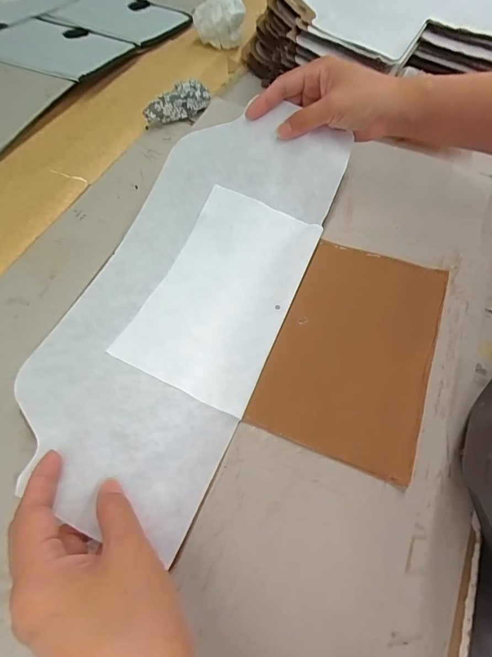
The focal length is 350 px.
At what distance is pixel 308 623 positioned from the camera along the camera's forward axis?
0.217 m

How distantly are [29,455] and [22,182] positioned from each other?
1.013 ft

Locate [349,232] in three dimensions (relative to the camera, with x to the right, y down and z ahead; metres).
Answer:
(0.110, -0.101, 0.368)

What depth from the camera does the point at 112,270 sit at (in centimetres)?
33.2

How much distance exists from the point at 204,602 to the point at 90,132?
506 millimetres

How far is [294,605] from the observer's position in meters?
0.221

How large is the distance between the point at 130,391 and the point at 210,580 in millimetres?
141

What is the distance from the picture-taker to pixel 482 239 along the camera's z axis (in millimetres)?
360

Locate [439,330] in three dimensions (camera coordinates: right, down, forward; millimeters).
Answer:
(172, 2, 310)

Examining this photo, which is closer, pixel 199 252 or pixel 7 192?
pixel 199 252

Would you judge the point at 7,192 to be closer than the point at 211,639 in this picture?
No

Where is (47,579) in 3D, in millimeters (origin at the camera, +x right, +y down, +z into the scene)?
(-91, 115, 159)

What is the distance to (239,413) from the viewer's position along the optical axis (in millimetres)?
274

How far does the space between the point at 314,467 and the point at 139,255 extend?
25.0 centimetres

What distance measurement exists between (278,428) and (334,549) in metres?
0.088

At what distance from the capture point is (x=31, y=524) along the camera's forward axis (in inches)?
7.10

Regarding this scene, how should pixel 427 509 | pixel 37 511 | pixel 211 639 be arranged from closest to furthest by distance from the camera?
pixel 37 511 < pixel 211 639 < pixel 427 509

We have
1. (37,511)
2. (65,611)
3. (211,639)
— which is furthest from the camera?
(211,639)

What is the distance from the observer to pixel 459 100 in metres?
0.312

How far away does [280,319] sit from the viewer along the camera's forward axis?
307mm

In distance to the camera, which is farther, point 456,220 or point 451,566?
point 456,220

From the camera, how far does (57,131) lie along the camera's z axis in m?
0.432

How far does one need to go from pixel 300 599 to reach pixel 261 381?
0.147m
